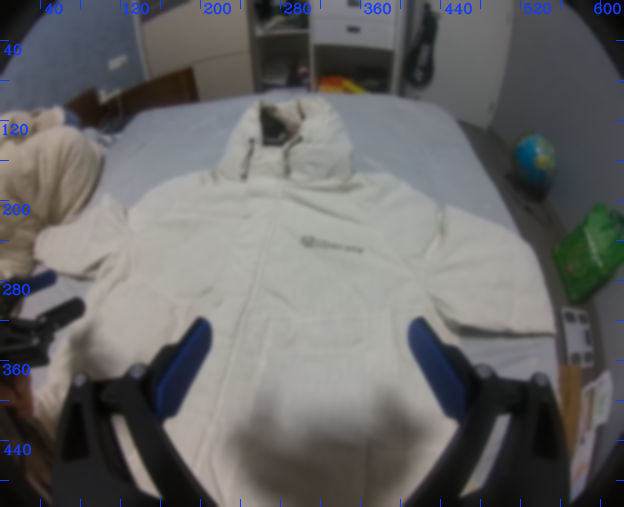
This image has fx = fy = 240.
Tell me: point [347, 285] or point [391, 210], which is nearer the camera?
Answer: point [347, 285]
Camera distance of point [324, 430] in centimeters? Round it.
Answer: 17
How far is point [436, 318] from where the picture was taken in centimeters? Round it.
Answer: 24
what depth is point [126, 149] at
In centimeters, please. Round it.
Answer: 69
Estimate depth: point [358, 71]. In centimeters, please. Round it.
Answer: 143
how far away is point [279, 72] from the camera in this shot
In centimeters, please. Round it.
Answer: 139
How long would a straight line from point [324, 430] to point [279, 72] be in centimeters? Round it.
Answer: 195
